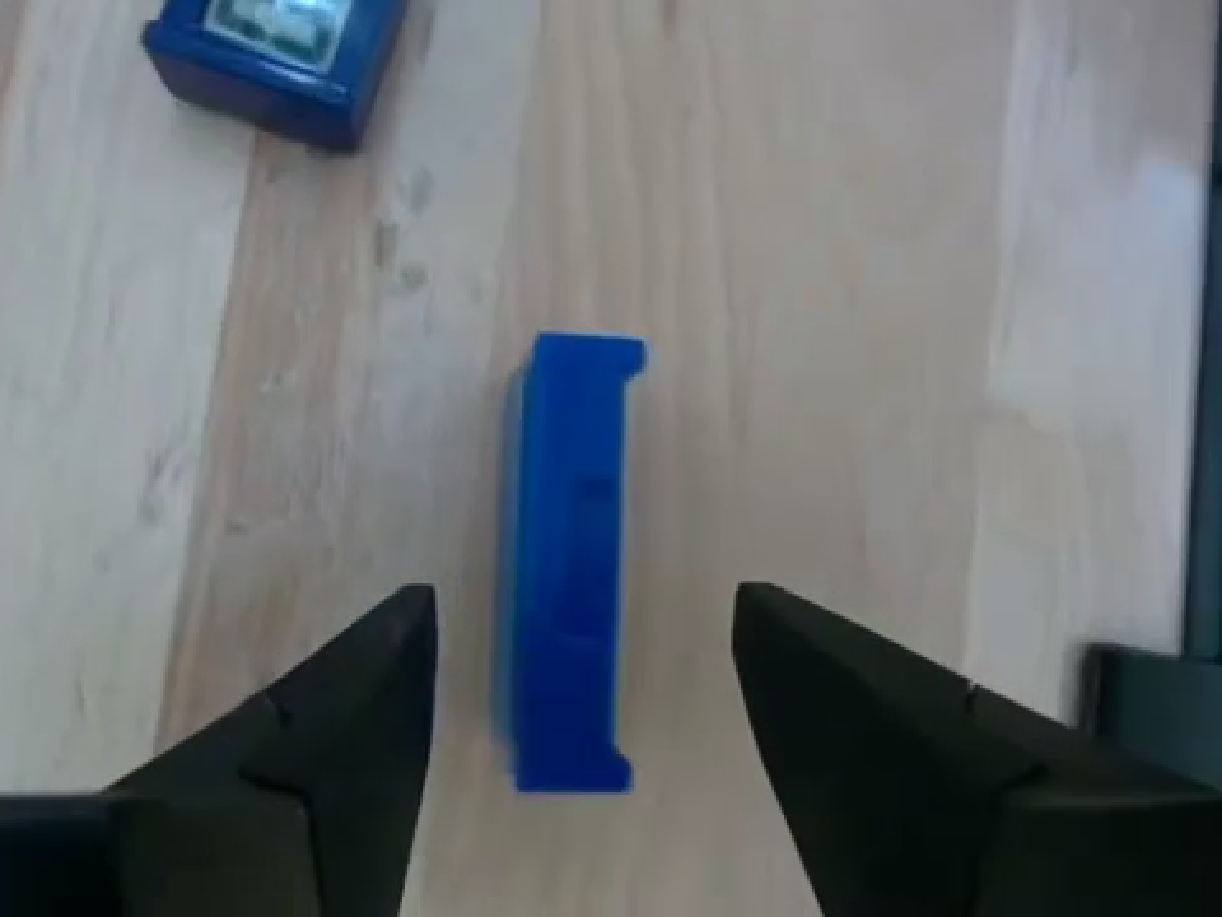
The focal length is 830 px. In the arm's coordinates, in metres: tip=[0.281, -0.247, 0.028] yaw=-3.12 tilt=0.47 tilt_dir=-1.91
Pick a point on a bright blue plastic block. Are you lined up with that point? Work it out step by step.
Bright blue plastic block: at (563, 475)
Spot straight below the gripper: (564, 605)
Gap right in the picture ~ 0.000 m
Gap up in the picture ~ 0.019 m
Picture right, in the arm's axes = (cos(yaw), sin(yaw)) = (cos(-3.12), sin(-3.12)) = (-1.000, -0.022)
Picture up, in the arm's axes = (-sin(yaw), cos(yaw)) = (0.022, -1.000)
Move = gap right * picture right + gap up * picture up = 0.000 * (-1.000, -0.022) + 0.019 * (0.022, -1.000) = (0.000, -0.019) m
New position = tip + move = (0.281, -0.247) + (0.000, -0.019) = (0.281, -0.266) m
Length of the move = sqrt(0.000**2 + (-0.019)**2) = 0.019 m
Lined up (within 0.02 m)? 0.019 < 0.02, so yes
